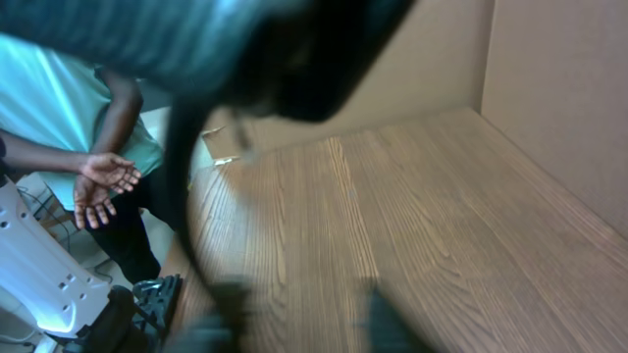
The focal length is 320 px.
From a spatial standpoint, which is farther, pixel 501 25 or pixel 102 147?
pixel 102 147

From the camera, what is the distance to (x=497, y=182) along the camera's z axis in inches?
25.04

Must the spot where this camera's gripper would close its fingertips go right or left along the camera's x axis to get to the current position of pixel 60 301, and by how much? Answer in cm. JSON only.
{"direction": "left", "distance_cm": 27.5}

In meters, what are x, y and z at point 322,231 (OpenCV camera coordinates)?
(0.022, 0.114, 0.635)

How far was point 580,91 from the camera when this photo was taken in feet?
1.69

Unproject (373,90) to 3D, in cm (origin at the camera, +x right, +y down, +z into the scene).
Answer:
(16.8, -22.7, 85.9)

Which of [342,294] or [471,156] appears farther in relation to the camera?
[471,156]

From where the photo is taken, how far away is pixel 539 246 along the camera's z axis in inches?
19.95

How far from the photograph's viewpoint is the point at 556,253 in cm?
49.1

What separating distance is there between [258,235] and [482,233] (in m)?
0.42

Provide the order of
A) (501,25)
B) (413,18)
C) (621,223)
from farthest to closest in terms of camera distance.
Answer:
(413,18) > (501,25) > (621,223)

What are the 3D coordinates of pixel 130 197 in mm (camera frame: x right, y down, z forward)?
(-605, 76, 1057)

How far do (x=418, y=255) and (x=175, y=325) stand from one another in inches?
16.97

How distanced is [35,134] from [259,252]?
75.7cm

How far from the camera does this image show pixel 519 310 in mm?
437

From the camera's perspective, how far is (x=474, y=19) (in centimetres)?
76.8

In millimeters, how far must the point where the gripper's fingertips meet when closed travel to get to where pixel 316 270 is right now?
488

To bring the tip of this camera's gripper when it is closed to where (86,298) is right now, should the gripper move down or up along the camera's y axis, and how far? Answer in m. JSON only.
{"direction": "down", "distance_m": 0.110}

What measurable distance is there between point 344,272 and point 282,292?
11.3 centimetres

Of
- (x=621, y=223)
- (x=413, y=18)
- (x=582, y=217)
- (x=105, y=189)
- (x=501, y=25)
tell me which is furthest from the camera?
(x=105, y=189)

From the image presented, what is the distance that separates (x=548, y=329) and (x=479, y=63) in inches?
25.48

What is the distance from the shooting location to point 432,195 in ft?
2.12

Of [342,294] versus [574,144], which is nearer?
[342,294]

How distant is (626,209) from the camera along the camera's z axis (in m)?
0.47

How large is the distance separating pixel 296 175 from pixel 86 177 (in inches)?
22.86

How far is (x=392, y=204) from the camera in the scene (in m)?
0.65

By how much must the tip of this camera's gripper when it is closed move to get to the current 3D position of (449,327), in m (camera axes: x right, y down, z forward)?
(0.193, 0.177, 0.345)
